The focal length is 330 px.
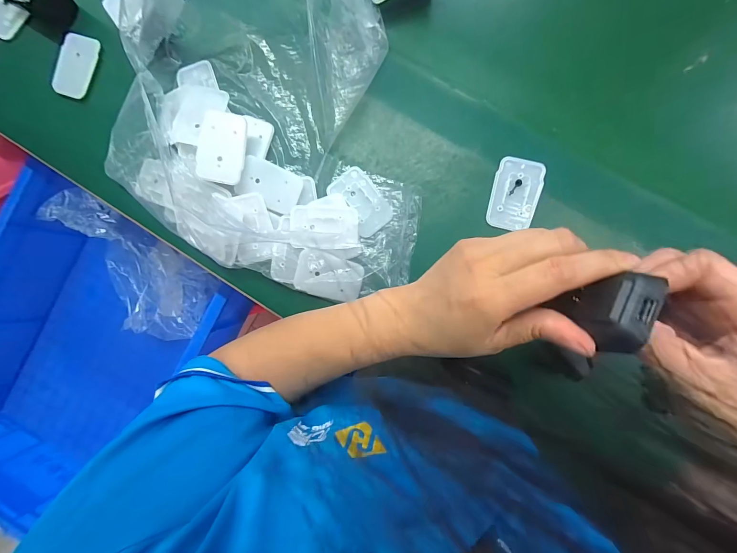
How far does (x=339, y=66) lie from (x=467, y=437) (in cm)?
36.4

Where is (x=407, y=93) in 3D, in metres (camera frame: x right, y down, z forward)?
(0.041, -0.188, 0.337)

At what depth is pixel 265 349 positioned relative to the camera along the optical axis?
275 mm

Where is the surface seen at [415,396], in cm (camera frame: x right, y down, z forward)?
(4.1, 10.3, 28.3)

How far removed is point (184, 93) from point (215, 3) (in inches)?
3.52

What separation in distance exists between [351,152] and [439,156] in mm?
92

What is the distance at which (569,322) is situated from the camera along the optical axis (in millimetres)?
175

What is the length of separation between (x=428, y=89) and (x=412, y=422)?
1.008 ft

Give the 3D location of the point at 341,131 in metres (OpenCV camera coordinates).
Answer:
(-0.028, -0.153, 0.347)

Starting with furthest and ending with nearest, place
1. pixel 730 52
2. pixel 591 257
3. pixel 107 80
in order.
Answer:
pixel 730 52 > pixel 107 80 > pixel 591 257

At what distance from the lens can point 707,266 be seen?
0.168 metres

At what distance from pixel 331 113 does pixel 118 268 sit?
49.6 centimetres

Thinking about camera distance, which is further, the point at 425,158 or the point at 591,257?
the point at 425,158

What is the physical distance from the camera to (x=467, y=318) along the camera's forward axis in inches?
7.21

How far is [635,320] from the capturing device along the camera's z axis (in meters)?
0.157

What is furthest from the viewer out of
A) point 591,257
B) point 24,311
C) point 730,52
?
point 24,311

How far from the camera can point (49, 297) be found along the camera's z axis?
649 mm

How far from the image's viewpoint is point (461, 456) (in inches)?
8.10

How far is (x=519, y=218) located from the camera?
0.326 metres

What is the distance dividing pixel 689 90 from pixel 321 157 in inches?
24.30

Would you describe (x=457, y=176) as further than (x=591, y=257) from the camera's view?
Yes

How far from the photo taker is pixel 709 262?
16.8cm
